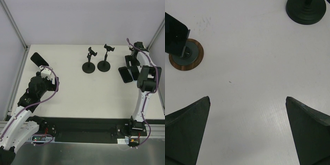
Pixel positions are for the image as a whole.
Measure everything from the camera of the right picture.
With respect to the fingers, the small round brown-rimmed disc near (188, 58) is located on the left.
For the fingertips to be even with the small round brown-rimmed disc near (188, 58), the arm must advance 19.6 centimeters.
